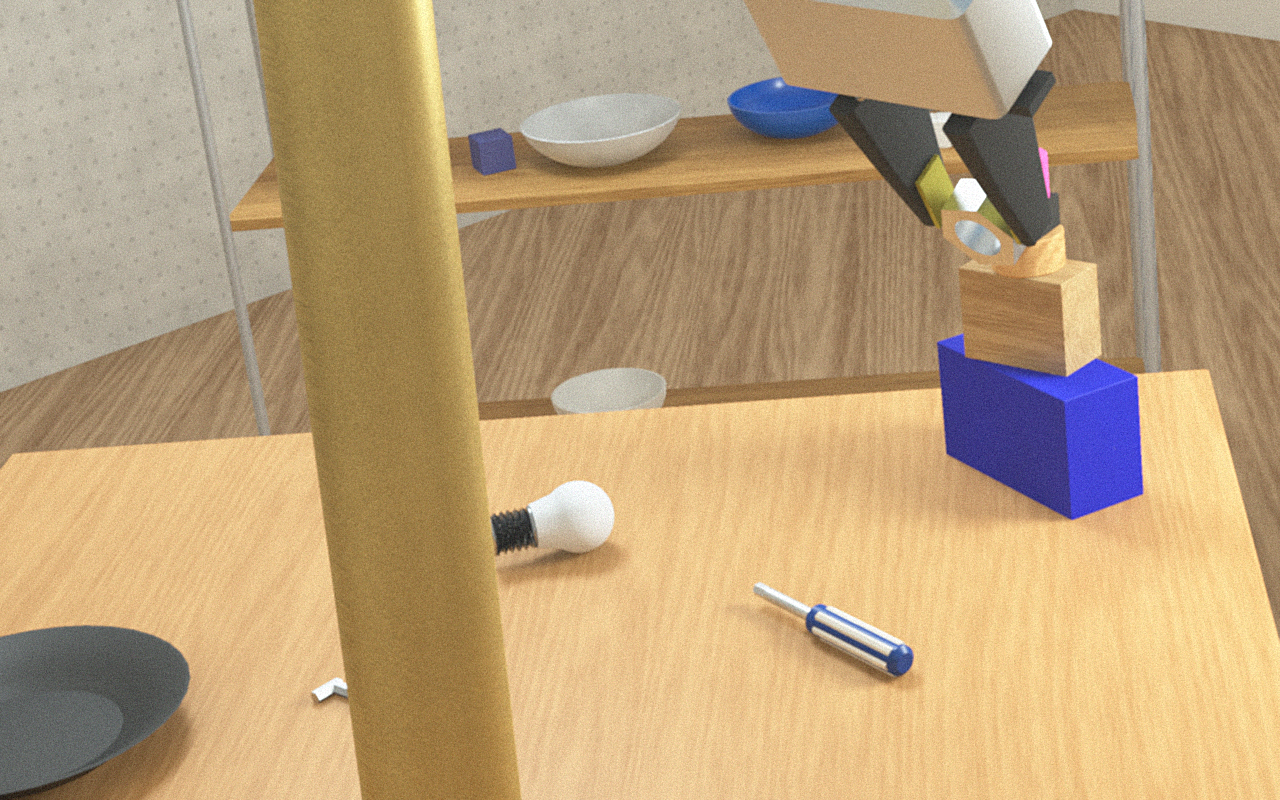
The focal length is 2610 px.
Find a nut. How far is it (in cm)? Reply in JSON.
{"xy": [978, 227], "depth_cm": 105.6}
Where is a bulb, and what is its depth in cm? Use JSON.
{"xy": [556, 521], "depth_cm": 150.4}
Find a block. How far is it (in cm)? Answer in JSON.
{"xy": [1045, 429], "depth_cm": 148.5}
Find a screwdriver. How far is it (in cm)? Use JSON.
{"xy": [846, 633], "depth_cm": 136.3}
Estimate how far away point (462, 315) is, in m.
0.805
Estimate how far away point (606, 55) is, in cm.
459.0
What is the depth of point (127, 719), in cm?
139.1
